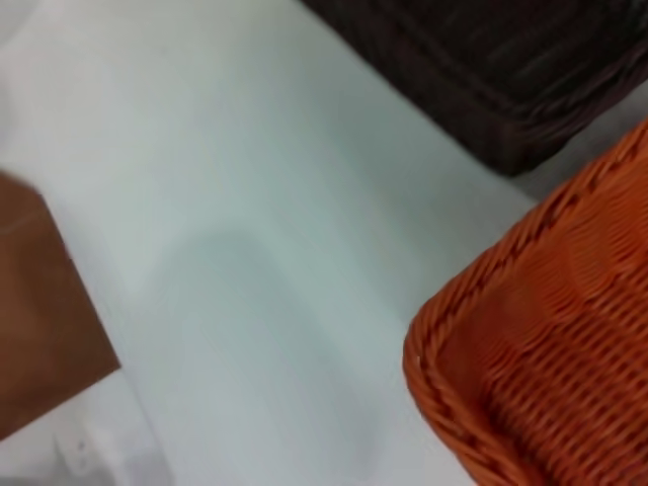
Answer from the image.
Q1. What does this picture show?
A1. It shows parts of two woven baskets and a flat-sided brown object on a pale surface, seen close up and somewhat blurred.

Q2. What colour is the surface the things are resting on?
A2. It is white with a slight greenish-blue tint.

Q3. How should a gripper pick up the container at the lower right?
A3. Grip its raised rim with one finger inside and one outside, then lift gently to keep it level.

Q4. What's the range from the camera to the brown basket seen at [507, 71]? Report lengths in cm. Use a full sentence.
A4. The photo places the brown basket seen at [507, 71] at a depth of 39 cm.

